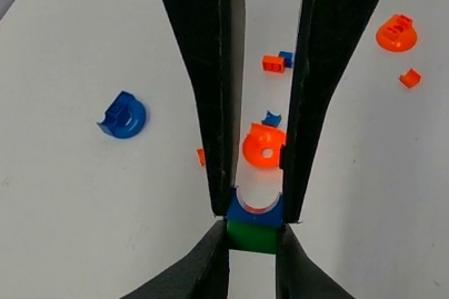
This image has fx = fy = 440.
2 centimeters wide hole, the blue lego at (123, 120) pass or not
(Y/N) N
Estimate the distance between the camera and the blue lego at (123, 120). Measure in centimeters. Tell me briefly. Estimated at 47.1 centimeters.
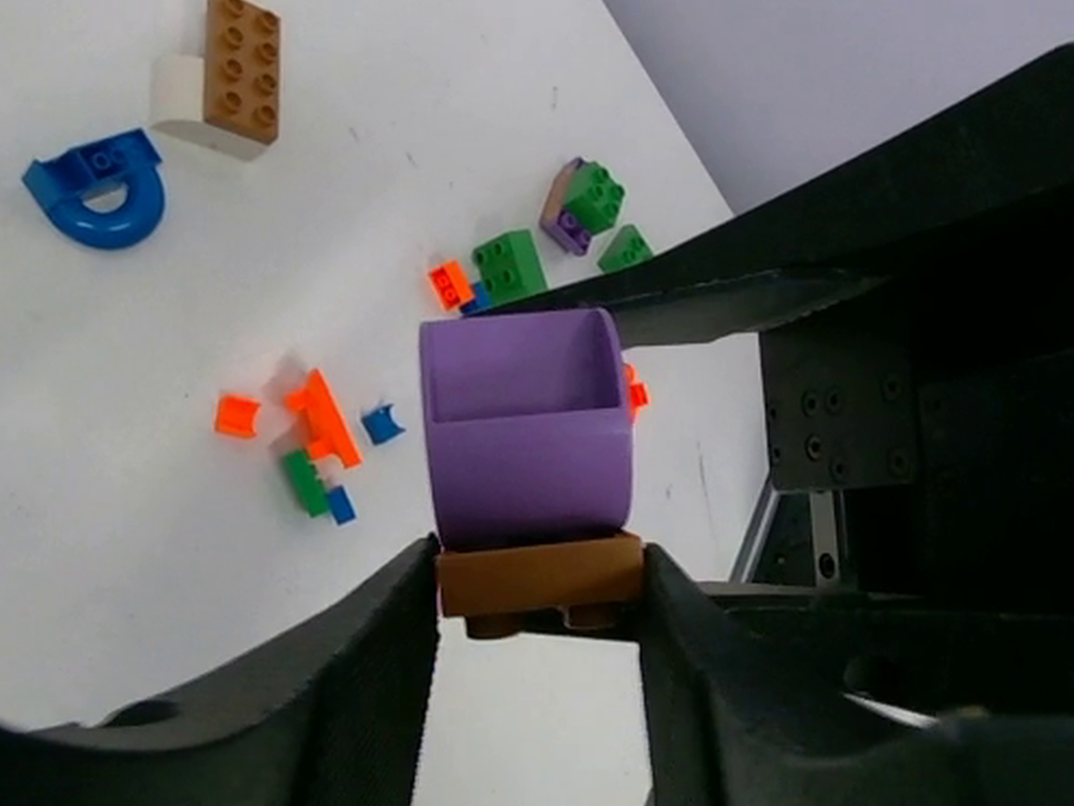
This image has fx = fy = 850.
7 centimeters wide hole, the purple lego at (524, 390) pass or not
(Y/N) Y
Estimate the distance between the camera and the purple lego at (524, 390). Measure in centimeters. Tell me briefly. Estimated at 13.6 centimeters.
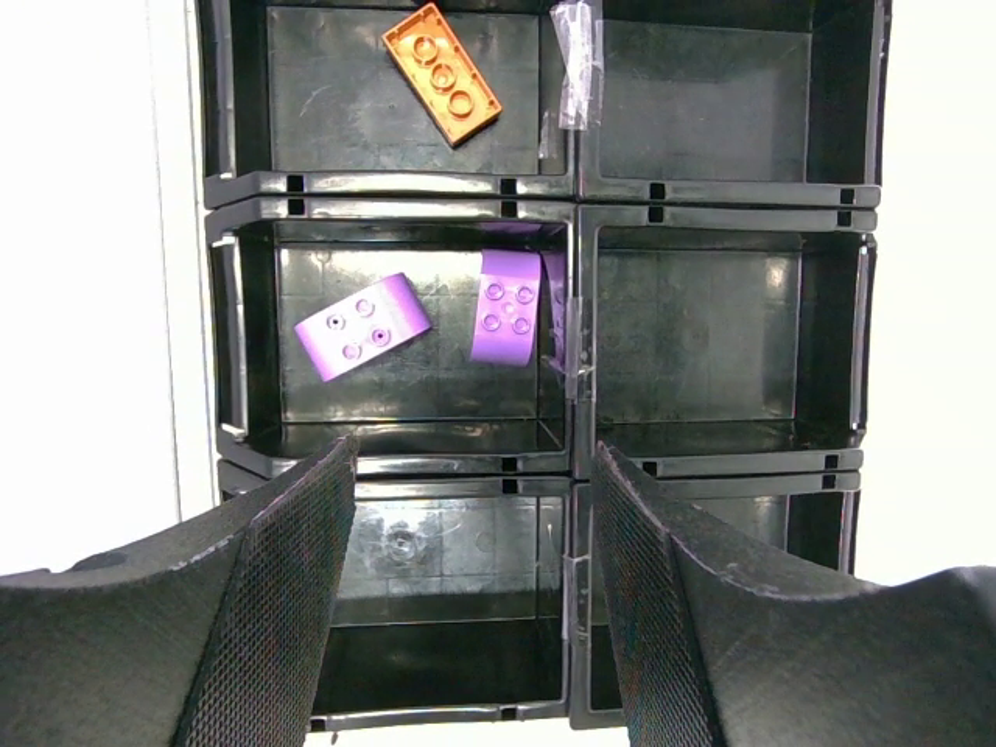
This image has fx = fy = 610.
8 centimeters wide hole, the purple brick at (354, 330) pass or not
(Y/N) Y
Estimate the distance between the camera and the purple brick at (354, 330). Measure in centimeters. Tell me briefly. Estimated at 29.5 centimeters.
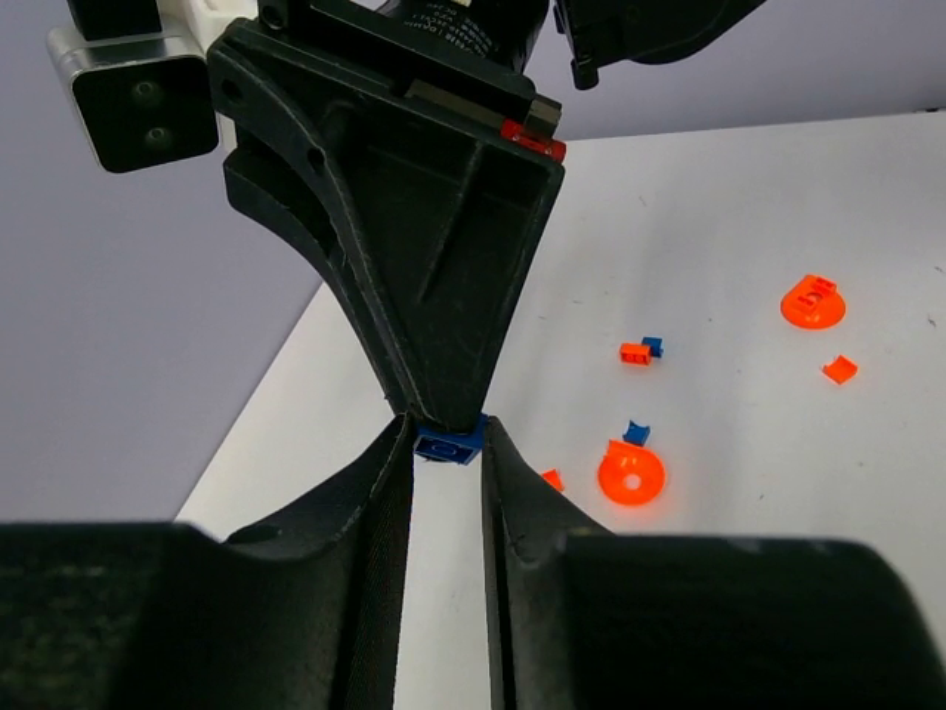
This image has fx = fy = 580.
2 centimeters wide hole, the orange disc at (631, 477) pass or not
(Y/N) N
Estimate the distance between the camera and the orange disc at (631, 477). Measure in centimeters. Tell me briefly. Estimated at 41.7 centimeters.
